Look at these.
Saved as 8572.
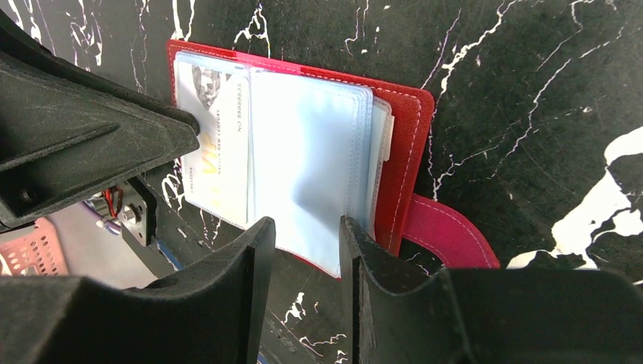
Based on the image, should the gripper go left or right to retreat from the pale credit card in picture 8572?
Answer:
right
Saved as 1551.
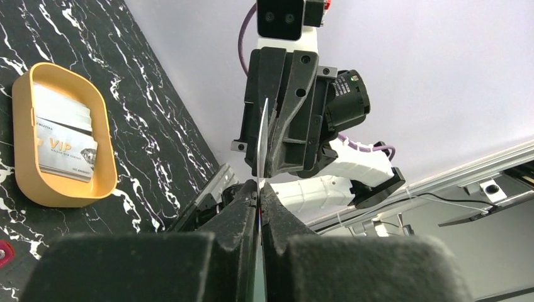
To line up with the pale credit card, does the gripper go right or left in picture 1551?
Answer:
left
